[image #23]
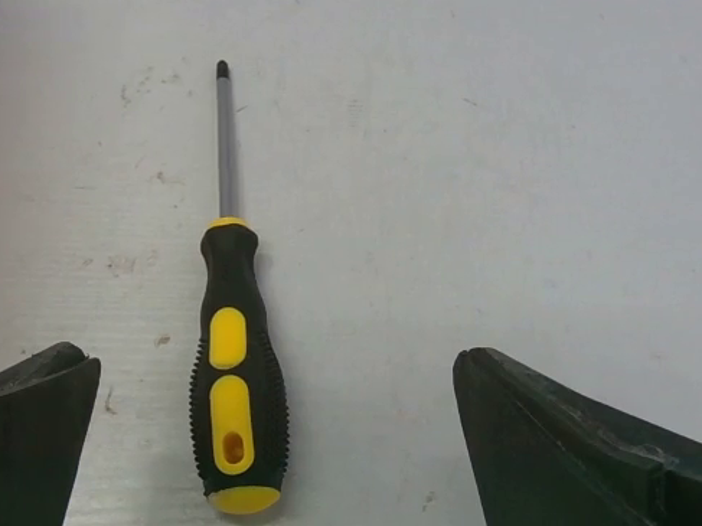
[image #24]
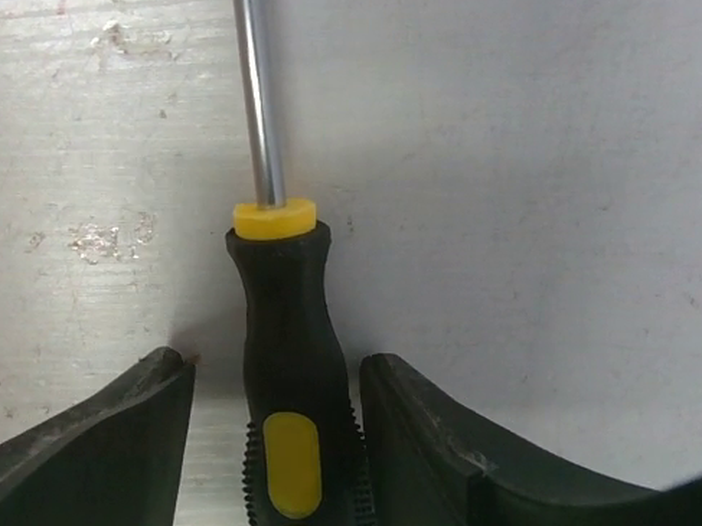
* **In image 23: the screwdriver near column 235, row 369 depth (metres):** 0.185
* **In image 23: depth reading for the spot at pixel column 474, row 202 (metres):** 0.267
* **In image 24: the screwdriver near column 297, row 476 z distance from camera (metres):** 0.130
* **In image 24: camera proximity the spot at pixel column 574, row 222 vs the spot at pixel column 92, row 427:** spot at pixel column 92, row 427
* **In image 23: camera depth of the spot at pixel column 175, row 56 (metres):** 0.289
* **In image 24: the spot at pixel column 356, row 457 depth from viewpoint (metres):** 0.136
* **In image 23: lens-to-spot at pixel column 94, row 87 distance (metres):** 0.274
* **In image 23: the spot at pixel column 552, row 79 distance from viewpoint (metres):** 0.311
